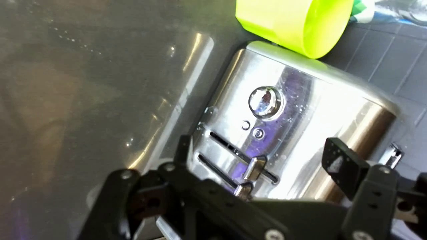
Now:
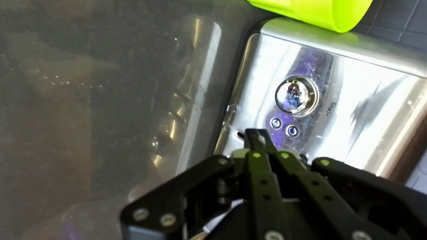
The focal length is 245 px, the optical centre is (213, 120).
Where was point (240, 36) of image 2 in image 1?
[229, 51]
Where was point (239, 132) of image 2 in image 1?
[212, 132]
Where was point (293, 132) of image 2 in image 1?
[258, 134]
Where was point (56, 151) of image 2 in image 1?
[40, 99]
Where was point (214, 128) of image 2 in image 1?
[190, 127]
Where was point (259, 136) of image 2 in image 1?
moved
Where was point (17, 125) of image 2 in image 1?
[16, 62]
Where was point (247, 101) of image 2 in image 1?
[224, 105]
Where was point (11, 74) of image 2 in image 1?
[27, 15]
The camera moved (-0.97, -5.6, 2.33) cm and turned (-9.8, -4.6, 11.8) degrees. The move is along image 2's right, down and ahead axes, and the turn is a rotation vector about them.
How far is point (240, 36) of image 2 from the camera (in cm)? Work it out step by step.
In image 1: (229, 51)
Lens distortion: small
Corrected for the turn = (229, 51) rotated by (9.8, 4.6, -11.8) degrees = (230, -1)
Shift in y = -1 - 36 = -37 px
Pixels from centre = -1 - 120 = -121 px
Depth = (focal length * move down - pixels from centre * move ahead) / shift = (245 * (-5.6) - (-121) * 2.33) / (-37) = (-1372 - (-281.93)) / (-37) = -1090.07 / (-37) = 29.5 cm
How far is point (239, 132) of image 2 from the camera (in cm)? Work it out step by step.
In image 1: (212, 132)
Lens distortion: small
Corrected for the turn = (212, 132) rotated by (9.8, 4.6, -11.8) degrees = (230, 88)
Shift in y = 88 - 132 = -44 px
Pixels from centre = 88 - 120 = -32 px
Depth = (focal length * move down - pixels from centre * move ahead) / shift = (245 * (-5.6) - (-32) * 2.33) / (-44) = (-1372 - (-74.56)) / (-44) = -1297.44 / (-44) = 29.5 cm
